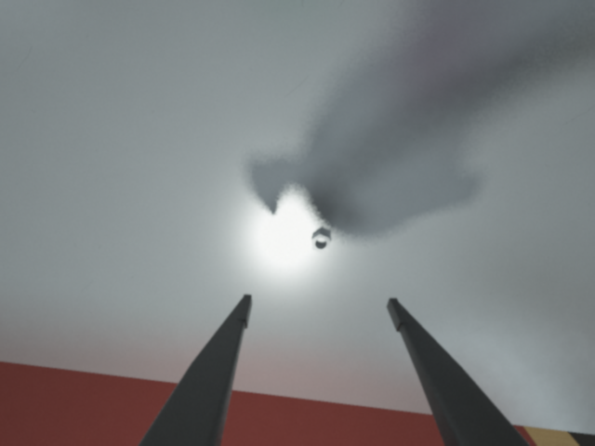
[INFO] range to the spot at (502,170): 0.18m
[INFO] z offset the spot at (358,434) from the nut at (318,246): 0.30m
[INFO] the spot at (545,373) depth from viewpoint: 0.25m
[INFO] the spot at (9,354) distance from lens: 0.29m
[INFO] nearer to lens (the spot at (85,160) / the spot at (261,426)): the spot at (85,160)
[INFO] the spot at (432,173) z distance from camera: 0.18m
